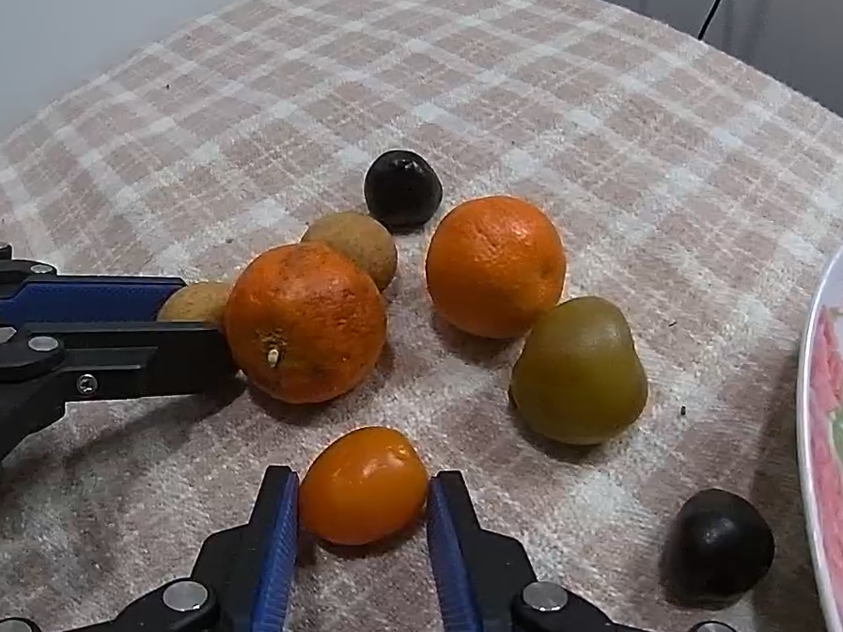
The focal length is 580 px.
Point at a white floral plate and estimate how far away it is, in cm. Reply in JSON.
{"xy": [833, 498], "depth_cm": 8.7}
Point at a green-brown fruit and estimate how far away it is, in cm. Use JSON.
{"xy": [578, 371], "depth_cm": 12.0}
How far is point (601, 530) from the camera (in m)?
0.119
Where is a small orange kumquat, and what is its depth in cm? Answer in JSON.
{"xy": [365, 485], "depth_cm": 11.6}
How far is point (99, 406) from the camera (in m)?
0.161
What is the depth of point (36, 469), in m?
0.152
